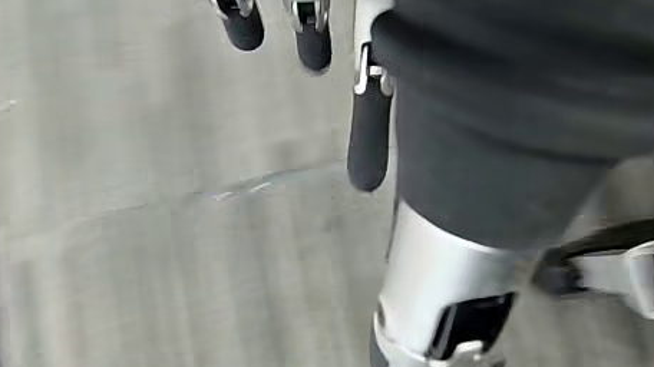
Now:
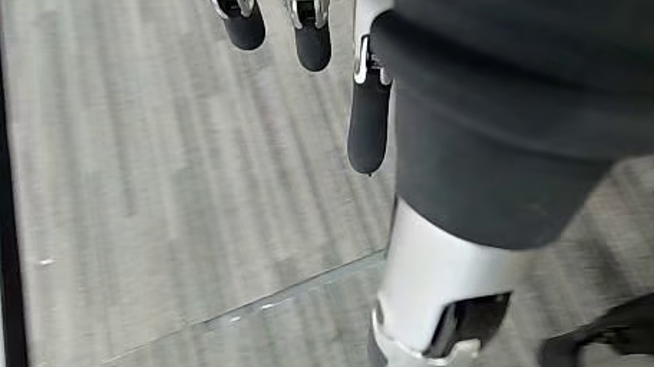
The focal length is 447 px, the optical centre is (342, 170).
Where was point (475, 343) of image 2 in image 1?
on the gripper
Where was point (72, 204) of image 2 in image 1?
[31, 49]
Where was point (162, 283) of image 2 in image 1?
[139, 151]
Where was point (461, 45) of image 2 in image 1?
on the gripper
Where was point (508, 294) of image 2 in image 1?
on the gripper
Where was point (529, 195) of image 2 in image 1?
on the gripper
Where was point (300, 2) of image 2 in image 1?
on the gripper
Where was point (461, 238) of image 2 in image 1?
on the gripper
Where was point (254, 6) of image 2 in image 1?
on the gripper
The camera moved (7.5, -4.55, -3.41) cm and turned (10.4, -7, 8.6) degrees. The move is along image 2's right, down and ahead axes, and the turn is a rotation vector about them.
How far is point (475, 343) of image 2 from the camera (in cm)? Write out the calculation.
Same point in image 1: it moves with the camera, so can't triangulate
Depth ≈ 8.6 cm
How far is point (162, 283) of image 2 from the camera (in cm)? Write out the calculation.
Same point in image 1: (139, 151)
Lens distortion: small
Without the rotation = (139, 151) rotated by (-10.4, 7, -8.6) degrees = (205, 257)
Shift in x = 205 - 162 = 43 px
Pixels from centre = 205 - 342 = -137 px
Depth = (focal length · move right - pixels from centre · move ahead) / shift = (447 · 7.5 - (-137) · (-3.41)) / 43 = (3352.5 - 467.17) / 43 = 2885.33 / 43 = 67.1 cm
